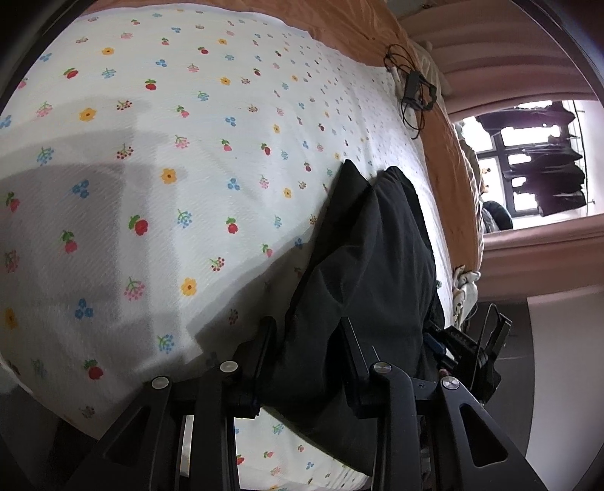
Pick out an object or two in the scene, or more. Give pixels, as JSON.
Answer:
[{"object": "black garment", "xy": [362, 272]}]

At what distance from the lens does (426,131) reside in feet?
2.105

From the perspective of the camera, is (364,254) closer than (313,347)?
No

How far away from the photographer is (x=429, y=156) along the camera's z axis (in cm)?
69.1

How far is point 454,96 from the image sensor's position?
973mm

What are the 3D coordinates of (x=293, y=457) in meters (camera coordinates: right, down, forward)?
(-0.007, 0.134, 0.117)

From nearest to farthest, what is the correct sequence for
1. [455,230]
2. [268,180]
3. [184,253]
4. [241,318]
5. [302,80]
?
[184,253], [241,318], [268,180], [302,80], [455,230]

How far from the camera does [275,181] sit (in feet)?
0.439

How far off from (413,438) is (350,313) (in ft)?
0.392

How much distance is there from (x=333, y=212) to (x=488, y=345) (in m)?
0.271

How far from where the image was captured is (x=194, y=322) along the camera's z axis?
0.089 metres

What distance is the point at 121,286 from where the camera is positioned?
0.065m

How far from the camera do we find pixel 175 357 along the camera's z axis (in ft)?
0.261

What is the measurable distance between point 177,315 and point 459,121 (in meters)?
1.753

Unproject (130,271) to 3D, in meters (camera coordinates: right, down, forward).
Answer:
(-0.064, 0.003, 0.069)

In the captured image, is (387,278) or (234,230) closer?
(234,230)

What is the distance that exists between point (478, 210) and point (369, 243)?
3.654ft

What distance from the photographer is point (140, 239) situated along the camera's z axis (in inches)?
2.84
